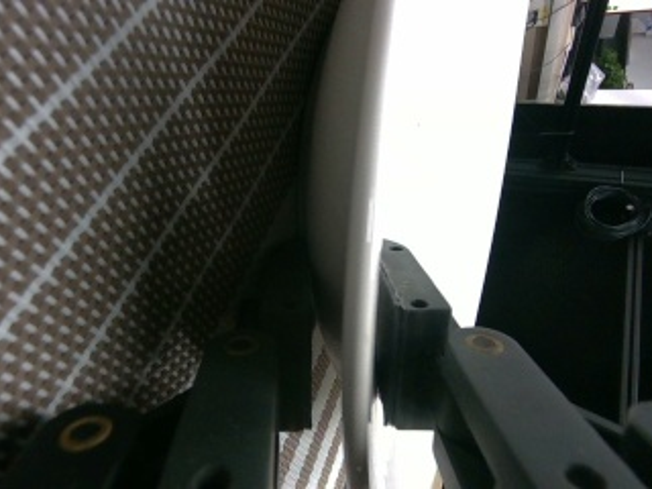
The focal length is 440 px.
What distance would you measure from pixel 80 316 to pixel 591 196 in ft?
4.60

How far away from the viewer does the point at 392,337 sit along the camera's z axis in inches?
2.92

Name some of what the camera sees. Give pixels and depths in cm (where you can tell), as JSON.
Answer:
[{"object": "plate", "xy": [345, 161]}, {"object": "placemat", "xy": [21, 204], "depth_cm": 4.8}]

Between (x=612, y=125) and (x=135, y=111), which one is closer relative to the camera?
(x=135, y=111)

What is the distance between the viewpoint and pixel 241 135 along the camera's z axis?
3.32 inches

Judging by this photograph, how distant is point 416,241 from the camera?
0.19 metres

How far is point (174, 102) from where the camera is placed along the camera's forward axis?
0.219ft

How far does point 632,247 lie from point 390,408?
136.4 centimetres

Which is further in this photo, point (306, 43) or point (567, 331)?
point (567, 331)

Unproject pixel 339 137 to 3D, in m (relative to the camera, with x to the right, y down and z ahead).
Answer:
(0.002, -0.019, 0.081)

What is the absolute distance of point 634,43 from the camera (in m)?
3.59

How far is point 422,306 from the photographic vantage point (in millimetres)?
75

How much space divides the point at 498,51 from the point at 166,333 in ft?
0.59

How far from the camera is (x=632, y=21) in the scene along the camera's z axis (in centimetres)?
361.1

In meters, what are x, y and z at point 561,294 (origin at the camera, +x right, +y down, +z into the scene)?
(0.642, 0.137, 1.244)

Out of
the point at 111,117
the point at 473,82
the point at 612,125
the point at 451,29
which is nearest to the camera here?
the point at 111,117

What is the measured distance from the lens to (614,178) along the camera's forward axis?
121.1 centimetres
